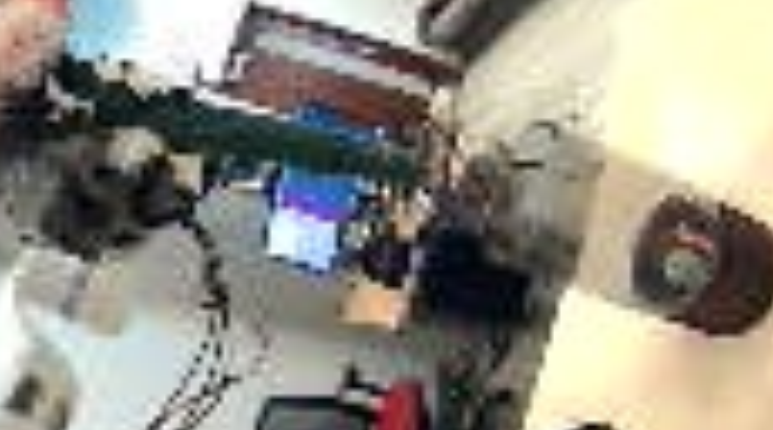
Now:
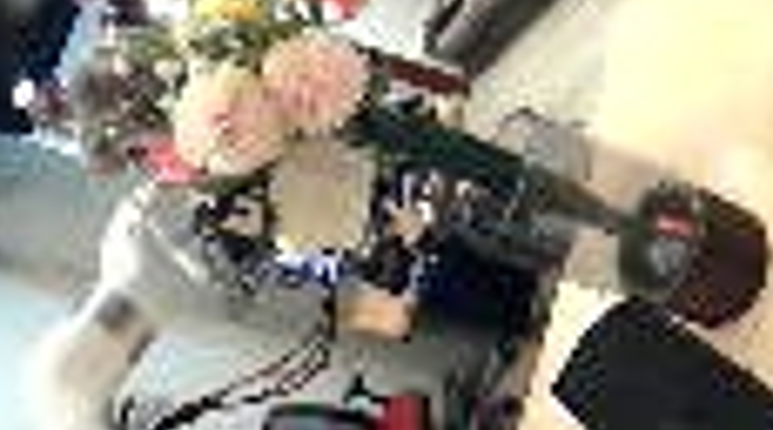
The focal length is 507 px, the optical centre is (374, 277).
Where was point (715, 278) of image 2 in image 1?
[730, 287]
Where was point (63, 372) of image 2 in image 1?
moved
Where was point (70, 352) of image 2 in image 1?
moved
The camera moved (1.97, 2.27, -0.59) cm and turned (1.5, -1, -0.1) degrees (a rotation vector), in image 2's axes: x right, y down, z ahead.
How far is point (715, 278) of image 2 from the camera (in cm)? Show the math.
In image 1: (730, 287)
Lens distortion: too large to triangulate
Depth ≈ 36.7 cm
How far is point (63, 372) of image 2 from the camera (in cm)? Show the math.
In image 1: it moved, so can't triangulate
Depth ≈ 40.4 cm
